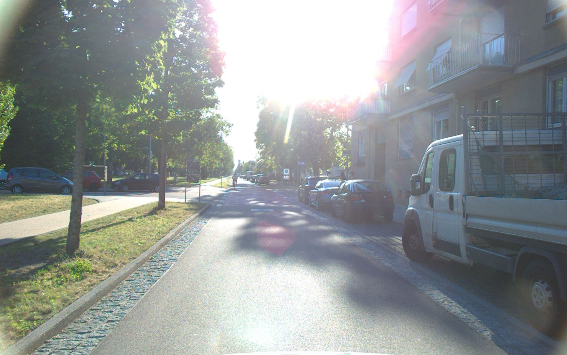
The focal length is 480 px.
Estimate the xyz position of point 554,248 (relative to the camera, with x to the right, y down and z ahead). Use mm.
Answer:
(2672, 702, 4781)

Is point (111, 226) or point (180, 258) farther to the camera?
point (111, 226)

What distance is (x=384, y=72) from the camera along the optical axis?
93.7 ft

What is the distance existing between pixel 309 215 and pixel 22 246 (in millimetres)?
11223

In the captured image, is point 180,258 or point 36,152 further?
point 36,152

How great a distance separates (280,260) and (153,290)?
272cm

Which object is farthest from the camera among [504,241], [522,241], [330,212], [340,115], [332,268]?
[340,115]

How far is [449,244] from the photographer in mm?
7397

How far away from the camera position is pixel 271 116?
56.4 m

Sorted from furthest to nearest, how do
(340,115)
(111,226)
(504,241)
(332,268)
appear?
(340,115), (111,226), (332,268), (504,241)

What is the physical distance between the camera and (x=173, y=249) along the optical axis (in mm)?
9758

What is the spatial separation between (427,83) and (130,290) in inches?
741

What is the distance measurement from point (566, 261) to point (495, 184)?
223cm

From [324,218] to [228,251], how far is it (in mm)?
8661

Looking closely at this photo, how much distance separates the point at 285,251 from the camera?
9499 millimetres

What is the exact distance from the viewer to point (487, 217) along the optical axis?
612 cm

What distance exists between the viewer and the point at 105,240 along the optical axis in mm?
10298

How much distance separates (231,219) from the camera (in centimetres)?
1634

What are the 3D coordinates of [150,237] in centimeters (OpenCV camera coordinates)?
(-312, 136, 1083)

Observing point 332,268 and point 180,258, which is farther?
point 180,258

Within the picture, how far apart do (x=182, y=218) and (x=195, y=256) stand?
705 cm

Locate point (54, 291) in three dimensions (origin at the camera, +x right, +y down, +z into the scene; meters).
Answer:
(-2.92, 1.38, 5.95)

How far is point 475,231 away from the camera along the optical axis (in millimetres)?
6485
